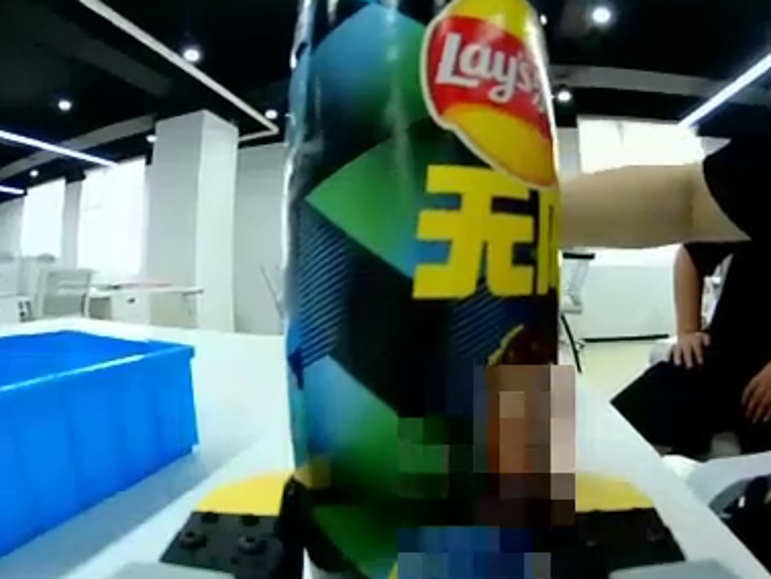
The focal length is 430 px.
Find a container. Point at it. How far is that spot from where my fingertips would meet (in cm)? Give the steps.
Where the fingertips would meet: at (414, 436), depth ≈ 12.4 cm
Container: at (421, 155), depth ≈ 7.2 cm
Forward = object depth - fingertip depth = 7.2 - 12.4 = -5.2 cm
Right of the fingertips ≈ 0.2 cm
Down from the fingertips ≈ -7.0 cm
Straight-line distance = sqrt(forward^2 + right^2 + down^2) = sqrt((-5.2)^2 + 0.2^2 + (-7.0)^2) = 8.7 cm
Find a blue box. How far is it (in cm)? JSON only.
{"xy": [72, 400], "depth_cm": 14.9}
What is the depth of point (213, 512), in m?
0.081
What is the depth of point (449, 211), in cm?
7.2
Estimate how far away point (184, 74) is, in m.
3.497
